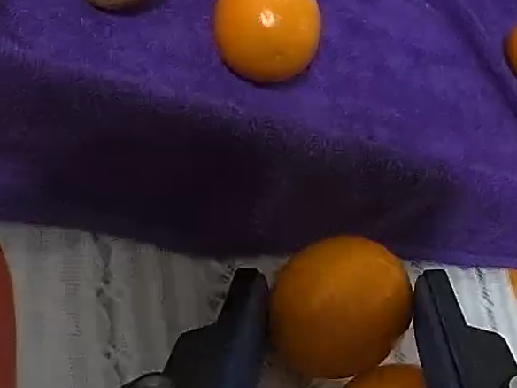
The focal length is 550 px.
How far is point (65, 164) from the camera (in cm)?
9.6
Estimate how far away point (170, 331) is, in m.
0.113
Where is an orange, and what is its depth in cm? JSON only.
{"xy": [341, 300], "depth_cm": 10.8}
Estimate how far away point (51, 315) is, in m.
0.098
